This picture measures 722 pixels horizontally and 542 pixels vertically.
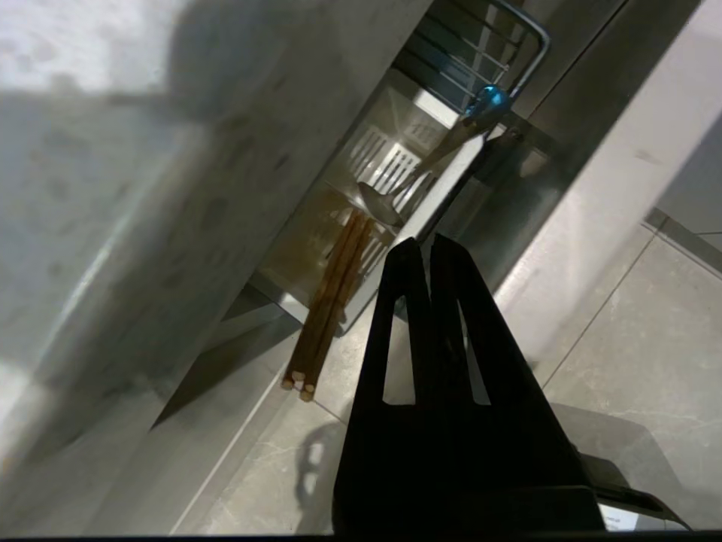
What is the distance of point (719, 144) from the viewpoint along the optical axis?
1.552ft

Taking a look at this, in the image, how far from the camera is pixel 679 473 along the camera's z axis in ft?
2.703

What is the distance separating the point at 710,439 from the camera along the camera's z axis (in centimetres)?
81.7

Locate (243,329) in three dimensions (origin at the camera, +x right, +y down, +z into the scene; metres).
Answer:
(-0.088, 0.044, 0.370)

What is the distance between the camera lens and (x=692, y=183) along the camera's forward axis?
584mm

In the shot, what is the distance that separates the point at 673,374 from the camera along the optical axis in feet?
2.701

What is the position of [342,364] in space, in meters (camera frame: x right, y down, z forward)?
(-0.035, 0.174, 0.899)

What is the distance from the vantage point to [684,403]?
2.702 feet

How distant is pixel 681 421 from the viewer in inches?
32.34

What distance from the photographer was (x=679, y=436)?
82.5cm

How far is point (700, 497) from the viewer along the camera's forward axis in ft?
2.679
